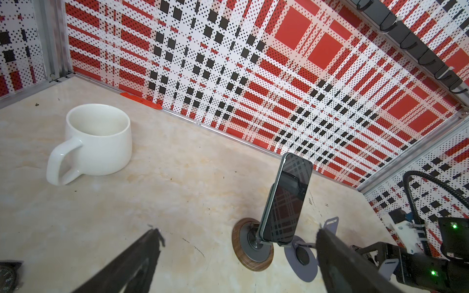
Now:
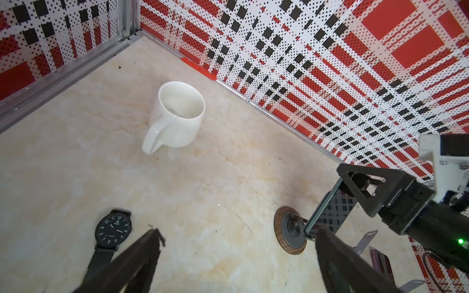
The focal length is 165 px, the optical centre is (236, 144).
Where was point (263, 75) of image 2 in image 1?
[207, 97]
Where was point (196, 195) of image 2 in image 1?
[127, 224]
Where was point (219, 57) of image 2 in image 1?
[161, 87]
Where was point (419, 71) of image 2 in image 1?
[334, 70]
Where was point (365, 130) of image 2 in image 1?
[314, 131]
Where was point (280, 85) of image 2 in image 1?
[225, 104]
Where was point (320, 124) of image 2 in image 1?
[274, 134]
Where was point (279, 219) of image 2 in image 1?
[237, 233]
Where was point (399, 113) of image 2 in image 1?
[334, 109]
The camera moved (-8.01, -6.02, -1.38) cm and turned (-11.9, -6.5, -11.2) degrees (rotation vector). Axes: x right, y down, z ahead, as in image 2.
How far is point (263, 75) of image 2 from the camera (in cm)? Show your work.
In image 1: (207, 97)
Lens distortion: small
Corrected for the turn = (207, 97) rotated by (11.9, 6.5, 11.2) degrees = (238, 55)
Shift in x = 238 - 263 = -25 px
Pixels from centre = 238 - 236 = 2 px
Depth = (focal length * move right - pixels from centre * move ahead) / shift = (165 * (-8.01) - 2 * (-1.38)) / (-25) = (-1321.65 - (-2.76)) / (-25) = -1318.89 / (-25) = 52.8 cm
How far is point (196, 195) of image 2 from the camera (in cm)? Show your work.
In image 1: (127, 224)
Lens distortion: small, but non-square pixels can throw off triangulation
Depth by eye ≈ 30.9 cm
